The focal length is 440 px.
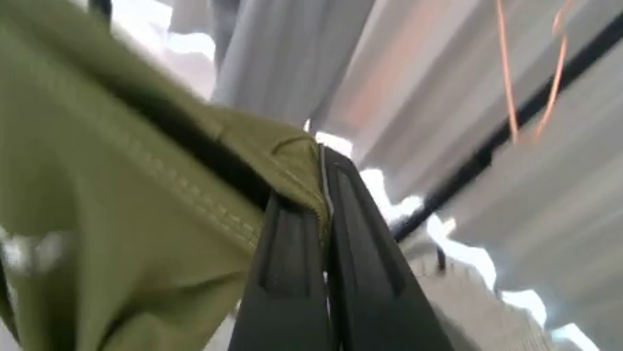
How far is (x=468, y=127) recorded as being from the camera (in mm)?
1215

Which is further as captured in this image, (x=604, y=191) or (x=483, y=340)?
(x=604, y=191)

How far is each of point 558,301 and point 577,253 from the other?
20.3 centimetres

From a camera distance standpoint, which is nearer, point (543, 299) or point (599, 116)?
point (599, 116)

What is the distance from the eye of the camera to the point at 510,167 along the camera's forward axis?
4.072 ft

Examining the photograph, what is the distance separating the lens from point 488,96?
115.1 centimetres

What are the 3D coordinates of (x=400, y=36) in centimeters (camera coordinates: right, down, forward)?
(23.4, -37.6, 121.0)

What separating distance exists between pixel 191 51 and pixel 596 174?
51.24 inches

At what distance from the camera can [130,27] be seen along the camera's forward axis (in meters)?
1.523

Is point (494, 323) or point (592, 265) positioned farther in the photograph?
point (592, 265)

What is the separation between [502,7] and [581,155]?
1.354 ft

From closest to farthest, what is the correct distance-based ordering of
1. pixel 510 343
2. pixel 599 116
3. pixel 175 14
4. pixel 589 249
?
pixel 510 343
pixel 599 116
pixel 589 249
pixel 175 14

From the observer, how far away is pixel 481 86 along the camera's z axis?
3.780ft

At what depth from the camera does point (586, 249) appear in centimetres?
124.6

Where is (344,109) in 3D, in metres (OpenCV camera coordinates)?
(0.100, -0.214, 1.446)

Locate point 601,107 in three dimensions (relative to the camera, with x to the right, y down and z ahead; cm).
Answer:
(65.4, -15.5, 104.7)

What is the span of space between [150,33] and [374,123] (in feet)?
2.857

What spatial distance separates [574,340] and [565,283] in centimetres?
23.4

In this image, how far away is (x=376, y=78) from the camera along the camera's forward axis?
132.6cm

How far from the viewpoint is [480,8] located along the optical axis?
105.5 cm

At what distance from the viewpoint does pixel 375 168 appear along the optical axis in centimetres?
147.2

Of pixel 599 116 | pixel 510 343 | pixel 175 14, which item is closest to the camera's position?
pixel 510 343

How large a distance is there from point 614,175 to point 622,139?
99 mm
